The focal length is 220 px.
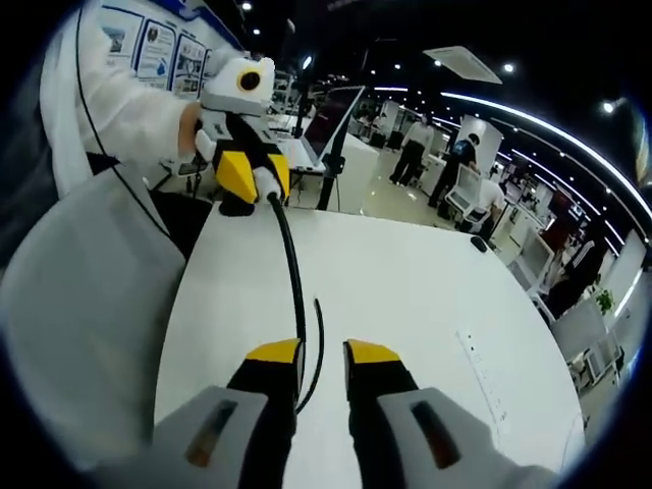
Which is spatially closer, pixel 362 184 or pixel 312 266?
pixel 312 266

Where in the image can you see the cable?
(296, 295)

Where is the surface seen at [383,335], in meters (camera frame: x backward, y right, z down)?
(-0.360, 0.105, 0.165)

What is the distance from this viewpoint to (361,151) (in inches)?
72.23

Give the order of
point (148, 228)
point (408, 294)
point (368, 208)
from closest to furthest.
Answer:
point (148, 228), point (408, 294), point (368, 208)

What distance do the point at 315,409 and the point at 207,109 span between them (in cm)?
39.2

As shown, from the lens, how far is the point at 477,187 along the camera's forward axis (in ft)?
6.38

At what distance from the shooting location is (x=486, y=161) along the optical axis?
4.30 meters

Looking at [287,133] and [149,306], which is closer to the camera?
[149,306]

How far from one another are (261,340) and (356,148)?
1882 mm

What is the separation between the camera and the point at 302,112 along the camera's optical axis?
1238 mm

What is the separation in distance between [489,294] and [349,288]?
0.50 m

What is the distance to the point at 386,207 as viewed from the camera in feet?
9.29

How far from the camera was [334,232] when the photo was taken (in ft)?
1.94

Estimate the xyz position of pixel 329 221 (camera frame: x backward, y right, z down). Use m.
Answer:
(-0.632, 0.010, -0.071)

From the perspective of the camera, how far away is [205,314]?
0.989 ft

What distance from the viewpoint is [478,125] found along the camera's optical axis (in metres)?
4.00

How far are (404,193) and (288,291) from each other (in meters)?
3.69
